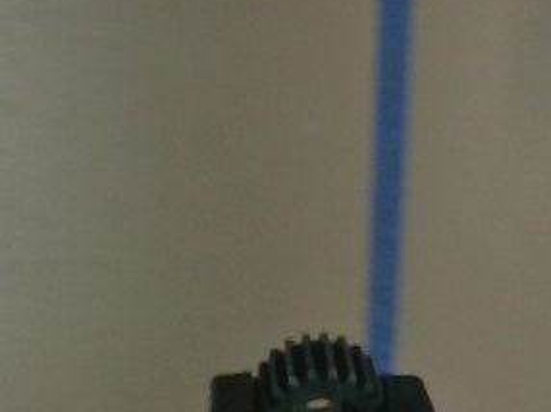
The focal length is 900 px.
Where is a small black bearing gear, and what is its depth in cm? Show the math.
Location: (316, 387)
Edges: (260, 411), (382, 400)
Apparent size = √((382 − 260)² + (411 − 400)²) = 122 px
Physical size ≈ 1.9 cm
Depth = focal length × physical size / apparent size = 900 × 1.9 / 122 = 14.0 cm
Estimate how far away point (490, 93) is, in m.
0.260
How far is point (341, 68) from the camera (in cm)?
25.7
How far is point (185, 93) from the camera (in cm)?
26.0
